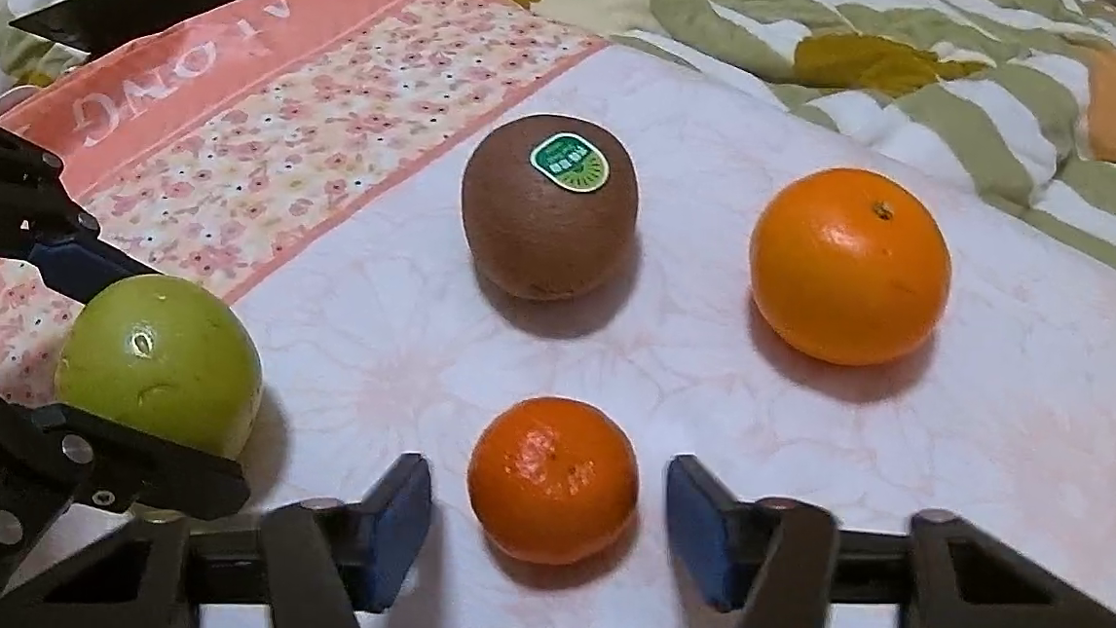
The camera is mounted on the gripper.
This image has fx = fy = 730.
the small mandarin @ (x=553, y=479) ↔ the kiwi @ (x=551, y=206) distance (centimetres):
7.8
object width the small mandarin @ (x=553, y=479) (centimetres):
3.7
object width the kiwi @ (x=551, y=206) (centimetres):
5.1
which farther the small mandarin @ (x=553, y=479) vs the kiwi @ (x=551, y=206):
kiwi
